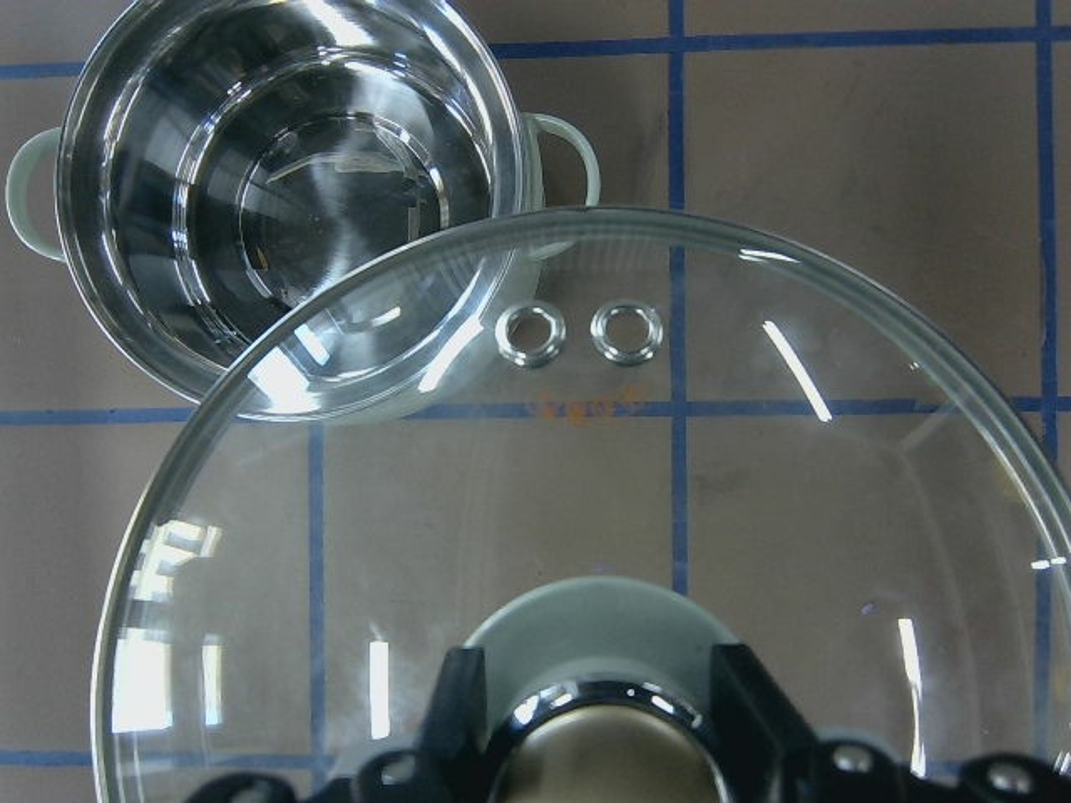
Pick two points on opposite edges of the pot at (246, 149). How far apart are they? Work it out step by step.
Real size ≈ 25.4 cm
Edges: (52, 258), (484, 44)
Size in pixels = √((484 - 52)² + (258 - 44)²) = 482 px
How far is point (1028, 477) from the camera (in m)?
0.213
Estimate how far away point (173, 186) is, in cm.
43.6
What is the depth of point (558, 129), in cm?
38.6
